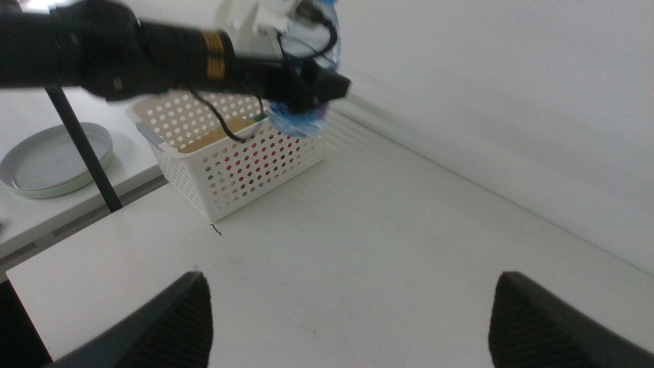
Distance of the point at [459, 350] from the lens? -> approx. 54.2cm
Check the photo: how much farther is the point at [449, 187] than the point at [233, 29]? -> approx. 34.7cm
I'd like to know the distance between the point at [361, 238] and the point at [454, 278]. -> approx. 14.0cm
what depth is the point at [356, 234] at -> approx. 67.8cm
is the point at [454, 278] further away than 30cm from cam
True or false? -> true
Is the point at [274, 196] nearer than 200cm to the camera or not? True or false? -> true
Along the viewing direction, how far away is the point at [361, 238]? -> approx. 67.3cm
